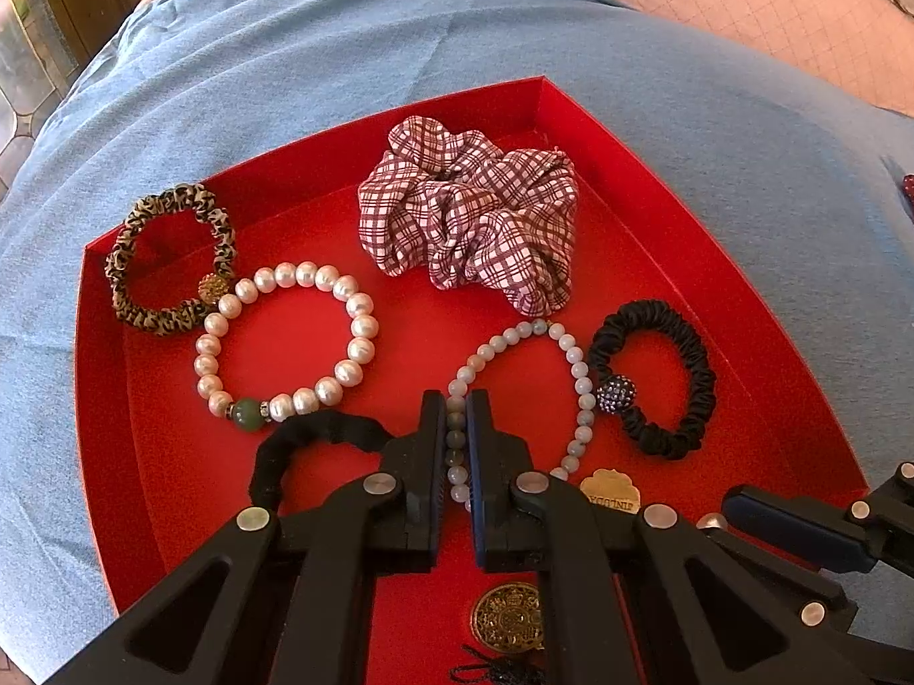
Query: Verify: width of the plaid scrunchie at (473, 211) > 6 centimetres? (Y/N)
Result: Y
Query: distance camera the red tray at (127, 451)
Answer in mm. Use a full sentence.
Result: The camera is separated from the red tray at (127, 451) by 109 millimetres.
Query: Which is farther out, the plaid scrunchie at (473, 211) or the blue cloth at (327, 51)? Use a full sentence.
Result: As for the plaid scrunchie at (473, 211) and the blue cloth at (327, 51), the farther away is the blue cloth.
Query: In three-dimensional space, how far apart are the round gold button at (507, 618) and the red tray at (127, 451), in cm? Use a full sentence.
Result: As the crow flies, the round gold button at (507, 618) to the red tray at (127, 451) is 14.4 centimetres.
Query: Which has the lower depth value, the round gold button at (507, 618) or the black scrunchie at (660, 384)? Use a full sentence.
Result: Out of the round gold button at (507, 618) and the black scrunchie at (660, 384), closest to the camera is the round gold button.
